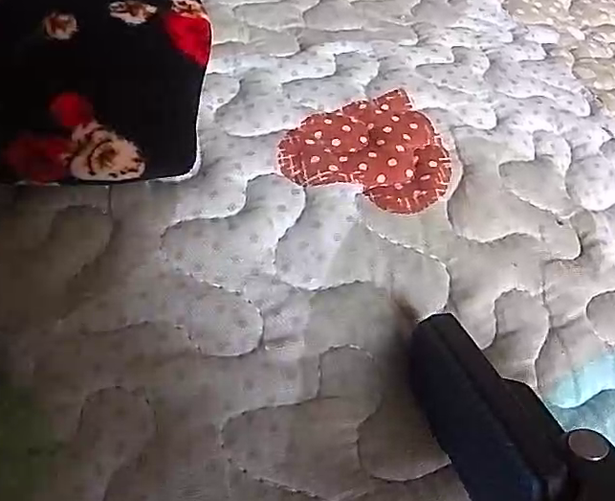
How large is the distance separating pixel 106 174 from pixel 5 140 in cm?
2.5

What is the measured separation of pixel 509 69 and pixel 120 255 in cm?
15.5

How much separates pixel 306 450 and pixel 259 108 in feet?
0.328

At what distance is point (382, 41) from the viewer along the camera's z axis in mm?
203

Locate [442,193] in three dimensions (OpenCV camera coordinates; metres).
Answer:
(0.038, -0.015, 0.160)

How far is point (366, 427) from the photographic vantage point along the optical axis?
0.116 m

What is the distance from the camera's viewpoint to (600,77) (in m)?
0.217

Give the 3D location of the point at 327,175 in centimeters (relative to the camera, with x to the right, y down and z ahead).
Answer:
(0.5, -2.0, 15.7)

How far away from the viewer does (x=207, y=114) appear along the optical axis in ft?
0.536

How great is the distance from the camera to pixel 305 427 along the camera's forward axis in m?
0.114

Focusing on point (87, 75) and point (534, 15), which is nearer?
point (87, 75)

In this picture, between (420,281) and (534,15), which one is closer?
(420,281)

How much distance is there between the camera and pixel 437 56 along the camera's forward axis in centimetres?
20.2

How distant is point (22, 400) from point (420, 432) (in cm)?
8.0

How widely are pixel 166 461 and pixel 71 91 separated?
0.080m

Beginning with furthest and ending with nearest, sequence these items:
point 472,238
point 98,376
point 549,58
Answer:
1. point 549,58
2. point 472,238
3. point 98,376

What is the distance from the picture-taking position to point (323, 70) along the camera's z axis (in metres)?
0.187

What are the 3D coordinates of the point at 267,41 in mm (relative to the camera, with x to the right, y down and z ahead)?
(-13, -71, 192)

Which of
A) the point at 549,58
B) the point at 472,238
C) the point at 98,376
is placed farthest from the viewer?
the point at 549,58

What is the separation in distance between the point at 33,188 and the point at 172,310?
0.163 feet

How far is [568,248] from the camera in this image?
0.157m

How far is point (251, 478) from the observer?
10.6cm

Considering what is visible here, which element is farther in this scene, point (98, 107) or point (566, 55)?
point (566, 55)
